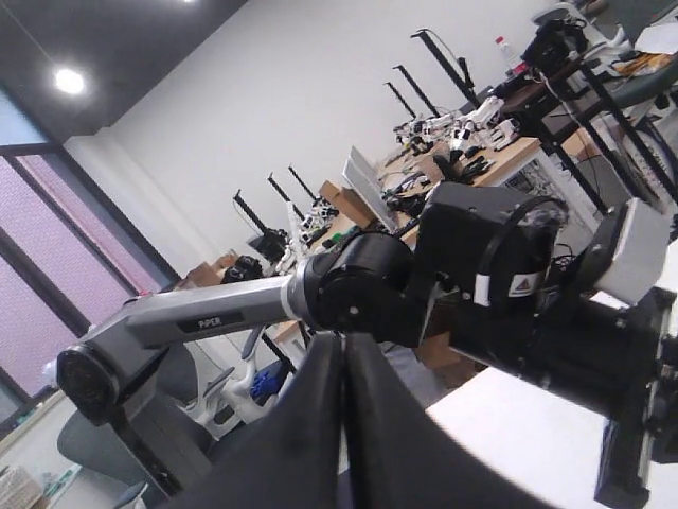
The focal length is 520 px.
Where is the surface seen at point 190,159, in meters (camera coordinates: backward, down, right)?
(-5.406, -0.740, -1.566)

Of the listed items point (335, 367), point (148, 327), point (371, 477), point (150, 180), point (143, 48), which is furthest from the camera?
point (150, 180)

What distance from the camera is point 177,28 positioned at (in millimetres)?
5003

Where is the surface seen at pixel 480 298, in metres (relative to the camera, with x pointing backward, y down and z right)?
(-0.286, 0.037, 0.077)

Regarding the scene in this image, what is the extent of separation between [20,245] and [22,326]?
733mm

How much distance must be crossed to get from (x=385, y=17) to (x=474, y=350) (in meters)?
4.910

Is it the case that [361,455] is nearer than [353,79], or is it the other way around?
[361,455]

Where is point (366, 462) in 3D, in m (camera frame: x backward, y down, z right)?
(-0.074, 0.033, 0.004)

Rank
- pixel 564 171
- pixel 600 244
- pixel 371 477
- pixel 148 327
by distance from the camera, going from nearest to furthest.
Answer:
1. pixel 371 477
2. pixel 600 244
3. pixel 148 327
4. pixel 564 171

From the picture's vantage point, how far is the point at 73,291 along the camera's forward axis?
153.07 inches

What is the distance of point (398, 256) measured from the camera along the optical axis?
0.342m

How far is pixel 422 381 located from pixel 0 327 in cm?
256.3

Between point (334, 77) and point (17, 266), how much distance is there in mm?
3070

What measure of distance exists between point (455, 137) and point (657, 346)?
1.922 meters

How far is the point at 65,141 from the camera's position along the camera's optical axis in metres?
5.370

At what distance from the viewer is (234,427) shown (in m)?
2.677

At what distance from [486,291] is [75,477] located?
2391 millimetres

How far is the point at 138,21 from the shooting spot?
469.7 cm

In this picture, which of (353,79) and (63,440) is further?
(353,79)

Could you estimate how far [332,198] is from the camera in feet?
7.799

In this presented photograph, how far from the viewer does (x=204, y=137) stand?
5.325 meters

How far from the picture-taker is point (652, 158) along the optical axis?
205.3 centimetres

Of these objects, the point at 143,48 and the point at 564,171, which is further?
the point at 143,48
